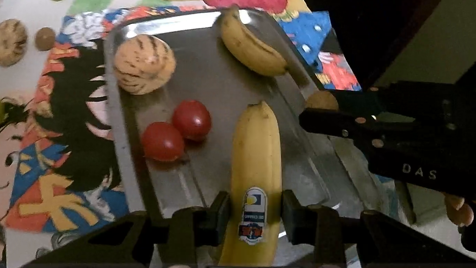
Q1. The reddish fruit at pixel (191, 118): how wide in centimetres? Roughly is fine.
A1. 3

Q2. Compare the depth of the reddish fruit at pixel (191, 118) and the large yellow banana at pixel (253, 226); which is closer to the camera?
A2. large yellow banana

